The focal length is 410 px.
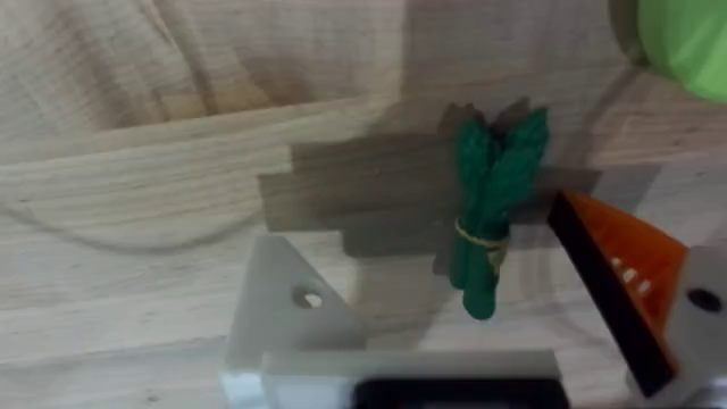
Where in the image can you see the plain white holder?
(278, 312)

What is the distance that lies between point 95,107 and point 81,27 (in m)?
0.03

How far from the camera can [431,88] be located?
0.16 metres

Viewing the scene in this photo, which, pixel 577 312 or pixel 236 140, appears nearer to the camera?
pixel 236 140

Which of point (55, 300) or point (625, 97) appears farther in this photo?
point (55, 300)

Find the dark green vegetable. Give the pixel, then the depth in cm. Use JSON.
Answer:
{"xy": [489, 222], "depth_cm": 18.3}

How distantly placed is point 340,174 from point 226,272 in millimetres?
74

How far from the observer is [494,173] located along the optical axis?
6.89 inches

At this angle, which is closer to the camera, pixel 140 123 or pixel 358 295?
pixel 140 123

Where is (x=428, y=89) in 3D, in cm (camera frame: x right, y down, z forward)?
(2.6, -4.5, 15.7)

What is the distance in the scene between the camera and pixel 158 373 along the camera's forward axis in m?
0.23

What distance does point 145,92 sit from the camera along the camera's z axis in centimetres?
15.1

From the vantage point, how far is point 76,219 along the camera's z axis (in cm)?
17.6

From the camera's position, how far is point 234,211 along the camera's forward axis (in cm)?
17.9

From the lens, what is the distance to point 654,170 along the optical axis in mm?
181

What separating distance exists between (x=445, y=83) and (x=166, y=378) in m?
0.21

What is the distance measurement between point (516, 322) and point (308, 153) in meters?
0.15

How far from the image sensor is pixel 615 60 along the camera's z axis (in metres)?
0.15

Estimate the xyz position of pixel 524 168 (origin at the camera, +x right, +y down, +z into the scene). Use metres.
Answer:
(0.068, -0.017, 0.172)
